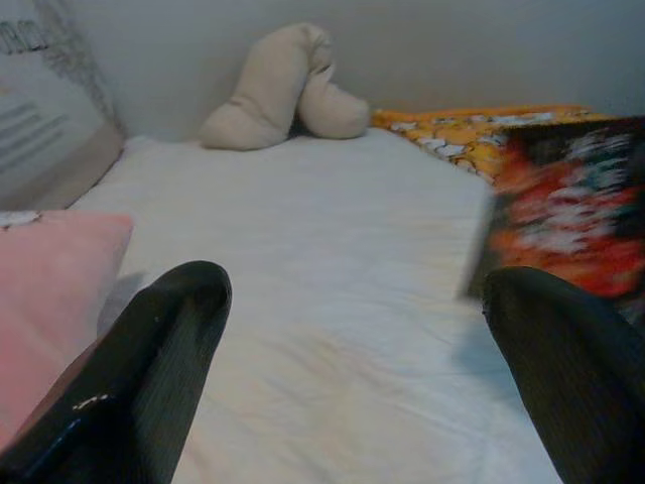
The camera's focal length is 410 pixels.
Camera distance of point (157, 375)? 2.6 in
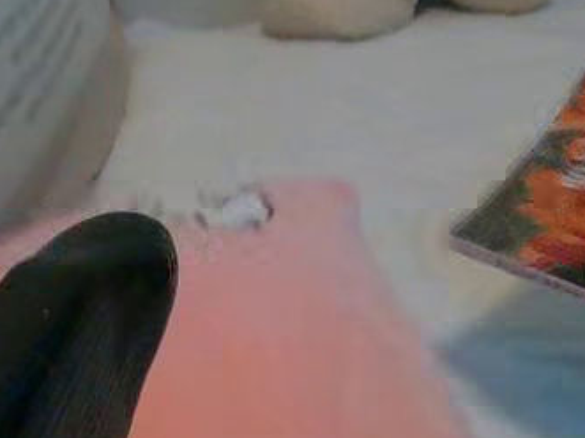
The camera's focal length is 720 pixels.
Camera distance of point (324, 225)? 14.0 in
